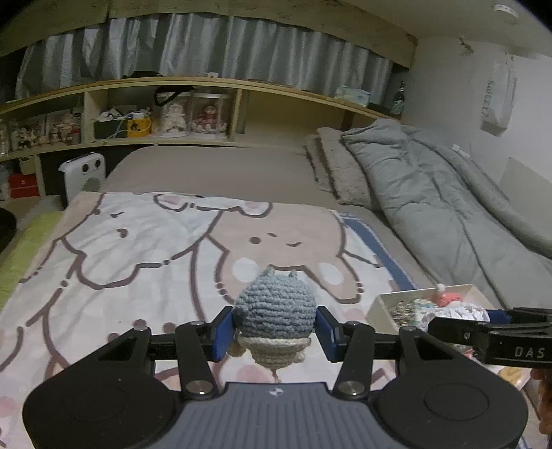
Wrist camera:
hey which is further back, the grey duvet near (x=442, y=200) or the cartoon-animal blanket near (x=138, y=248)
grey duvet

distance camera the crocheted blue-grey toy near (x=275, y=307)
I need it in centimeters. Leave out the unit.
13.1

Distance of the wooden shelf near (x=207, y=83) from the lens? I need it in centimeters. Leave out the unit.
87.5

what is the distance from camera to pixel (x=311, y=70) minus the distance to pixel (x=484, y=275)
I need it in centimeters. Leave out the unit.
68.6

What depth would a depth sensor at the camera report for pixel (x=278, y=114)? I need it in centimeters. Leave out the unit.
124.7

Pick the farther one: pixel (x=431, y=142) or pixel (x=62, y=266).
pixel (x=431, y=142)

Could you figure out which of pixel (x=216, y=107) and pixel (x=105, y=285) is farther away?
pixel (x=216, y=107)

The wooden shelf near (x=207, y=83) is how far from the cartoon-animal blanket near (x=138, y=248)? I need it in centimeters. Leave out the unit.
82.1

